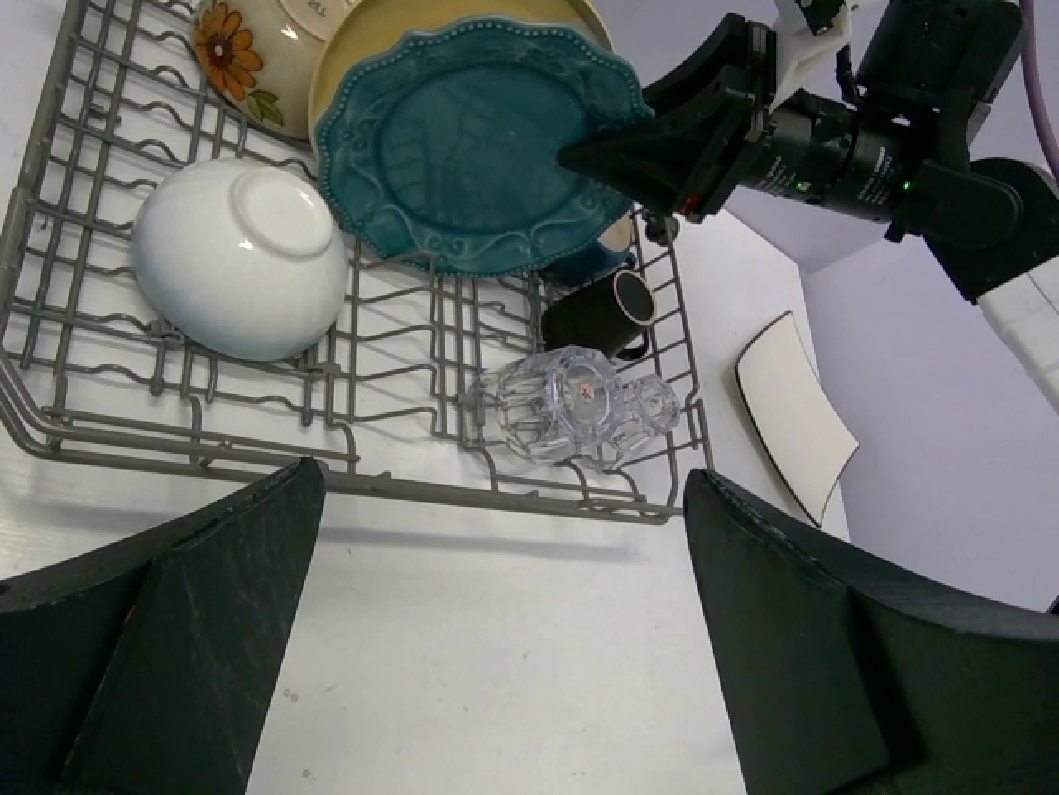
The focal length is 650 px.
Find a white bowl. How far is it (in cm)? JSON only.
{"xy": [240, 260], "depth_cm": 33.0}
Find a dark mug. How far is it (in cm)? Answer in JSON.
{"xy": [604, 315], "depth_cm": 50.6}
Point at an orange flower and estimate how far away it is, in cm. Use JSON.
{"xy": [225, 57], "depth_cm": 40.4}
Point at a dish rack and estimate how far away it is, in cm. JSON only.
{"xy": [105, 388], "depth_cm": 33.2}
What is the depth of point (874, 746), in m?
0.07
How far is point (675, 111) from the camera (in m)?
0.36
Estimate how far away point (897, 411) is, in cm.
87.9
